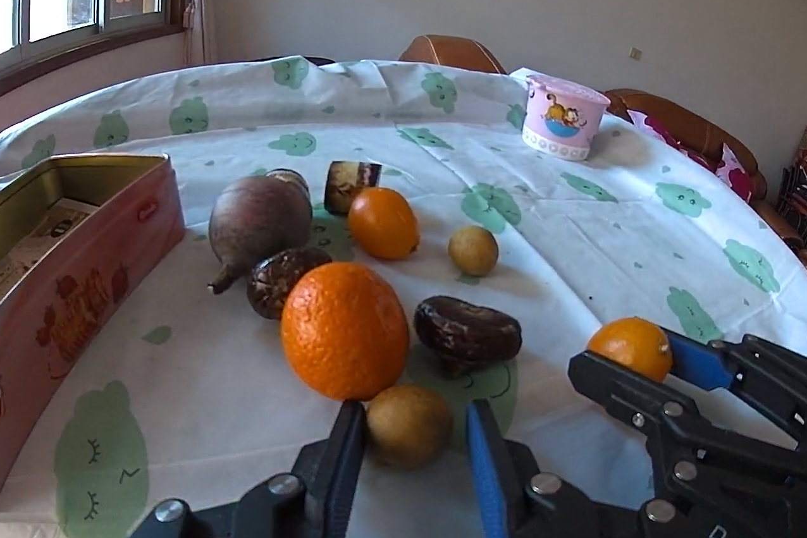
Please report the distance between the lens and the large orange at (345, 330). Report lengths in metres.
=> 0.111 m
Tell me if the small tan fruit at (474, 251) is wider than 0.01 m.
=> yes
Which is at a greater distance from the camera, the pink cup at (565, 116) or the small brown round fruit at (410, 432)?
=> the pink cup
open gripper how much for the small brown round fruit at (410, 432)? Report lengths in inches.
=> 1.0 in
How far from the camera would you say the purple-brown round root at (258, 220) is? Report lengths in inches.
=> 5.7 in
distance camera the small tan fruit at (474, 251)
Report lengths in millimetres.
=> 190 mm
